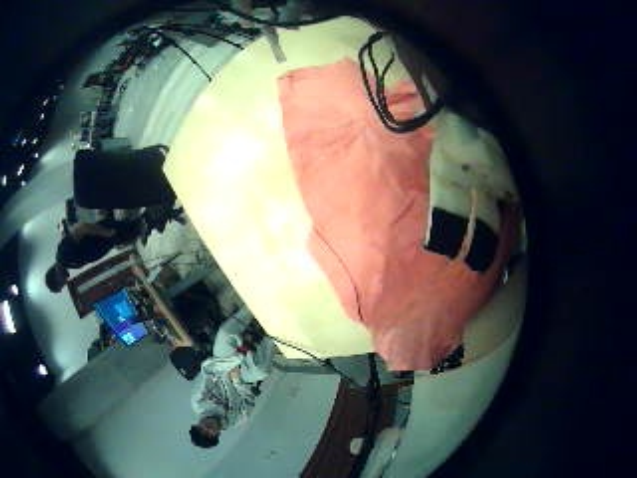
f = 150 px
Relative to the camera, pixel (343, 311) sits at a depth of 29 cm.
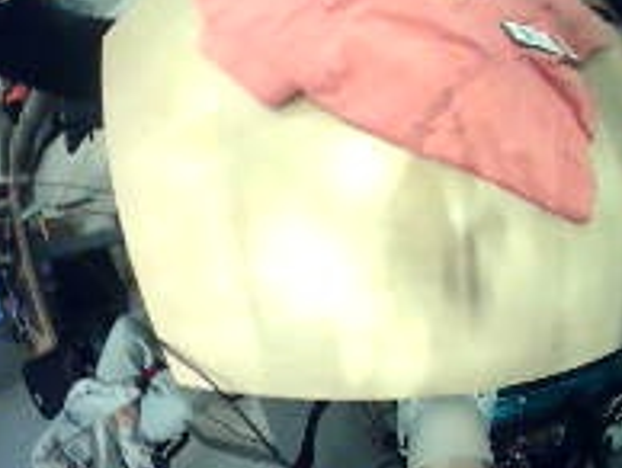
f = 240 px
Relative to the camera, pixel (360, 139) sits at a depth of 22 cm.
